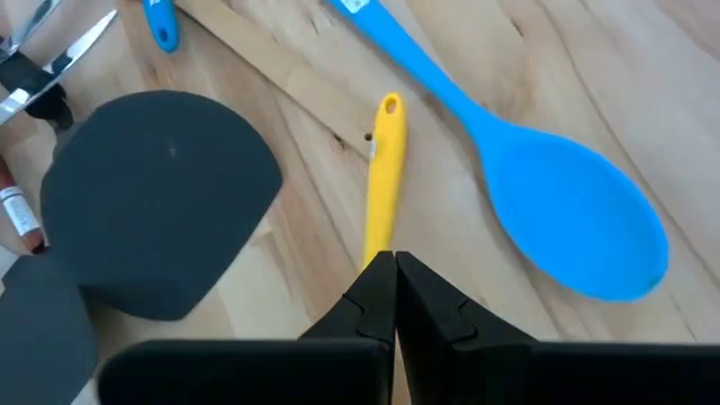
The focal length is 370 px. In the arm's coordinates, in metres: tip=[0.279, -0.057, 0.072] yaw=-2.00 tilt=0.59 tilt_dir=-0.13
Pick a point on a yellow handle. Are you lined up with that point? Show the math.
Yellow handle: pixel (388, 140)
Where the gripper would land: (412, 272)
Gap right in the image ≈ -0.010 m
Gap up in the image ≈ 0.067 m
Image right, in the arm's axes = (cos(yaw), sin(yaw)) = (cos(-2.00), sin(-2.00)) = (-0.416, -0.909)
Image up, in the arm's axes = (-sin(yaw), cos(yaw)) = (0.909, -0.416)
Move = gap right · image right + gap up · image up = -0.010 · (-0.416, -0.909) + 0.067 · (0.909, -0.416) = (0.065, -0.019) m
Goal = tip + move = (0.279, -0.057) + (0.065, -0.019) = (0.344, -0.076) m
Length of the move = √(0.065² + (-0.019)²) = 0.068 m
Lined up (within 0.02 m)? 0.068 ≥ 0.02, so no
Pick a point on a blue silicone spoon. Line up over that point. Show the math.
Blue silicone spoon: pixel (161, 26)
Where the gripper would land: (412, 272)
Gap right in the image ≈ -0.154 m
Gap up in the image ≈ 0.154 m
Image right, in the arm's axes = (cos(yaw), sin(yaw)) = (cos(-2.00), sin(-2.00)) = (-0.416, -0.909)
Image up, in the arm's axes = (-sin(yaw), cos(yaw)) = (0.909, -0.416)
Move = gap right · image right + gap up · image up = -0.154 · (-0.416, -0.909) + 0.154 · (0.909, -0.416) = (0.204, 0.076) m
Goal = tip + move = (0.279, -0.057) + (0.204, 0.076) = (0.483, 0.019) m
Length of the move = √(0.204² + 0.076²) = 0.218 m
Lined up before moving (within 0.02 m)? 0.218 ≥ 0.02, so no
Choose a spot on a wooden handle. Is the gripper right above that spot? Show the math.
Wooden handle: pixel (316, 93)
Where the gripper would land: (412, 272)
Gap right in the image ≈ -0.053 m
Gap up in the image ≈ 0.103 m
Image right, in the arm's axes = (cos(yaw), sin(yaw)) = (cos(-2.00), sin(-2.00)) = (-0.416, -0.909)
Image up, in the arm's axes = (-sin(yaw), cos(yaw)) = (0.909, -0.416)
Move = gap right · image right + gap up · image up = -0.053 · (-0.416, -0.909) + 0.103 · (0.909, -0.416) = (0.116, 0.005) m
Goal = tip + move = (0.279, -0.057) + (0.116, 0.005) = (0.395, -0.052) m
Length of the move = √(0.116² + 0.005²) = 0.116 m
Lined up (within 0.02 m)? 0.116 ≥ 0.02, so no
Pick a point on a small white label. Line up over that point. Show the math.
Small white label: pixel (18, 209)
Where the gripper would land: (412, 272)
Gap right in the image ≈ -0.249 m
Gap up in the image ≈ 0.040 m
Image right, in the arm's axes = (cos(yaw), sin(yaw)) = (cos(-2.00), sin(-2.00)) = (-0.416, -0.909)
Image up, in the arm's axes = (-sin(yaw), cos(yaw)) = (0.909, -0.416)
Move = gap right · image right + gap up · image up = -0.249 · (-0.416, -0.909) + 0.040 · (0.909, -0.416) = (0.140, 0.210) m
Goal = tip + move = (0.279, -0.057) + (0.140, 0.210) = (0.419, 0.153) m
Length of the move = √(0.140² + 0.210²) = 0.252 m
Lined up before moving (within 0.02 m)? 0.252 ≥ 0.02, so no
